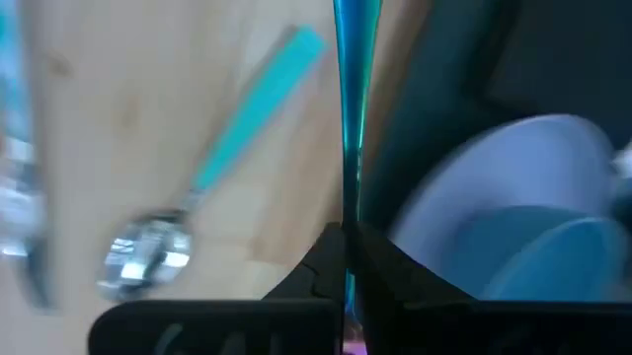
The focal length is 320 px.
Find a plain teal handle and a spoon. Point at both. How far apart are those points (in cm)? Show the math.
Plain teal handle: pixel (288, 67), depth ≈ 19.5 cm
Spoon: pixel (150, 249), depth ≈ 21.2 cm
Offset in the image plane ≈ 14.8 cm
Depth offset = 21.2 − 19.5 = 1.7 cm
Distance = √(offset in the image plane² + depth offset²) = √(14.8² + 1.7²) = 14.9 cm
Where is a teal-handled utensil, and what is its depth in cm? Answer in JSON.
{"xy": [356, 62], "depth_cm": 9.0}
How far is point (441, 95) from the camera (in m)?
0.241
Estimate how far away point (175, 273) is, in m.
0.227
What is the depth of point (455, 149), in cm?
26.5
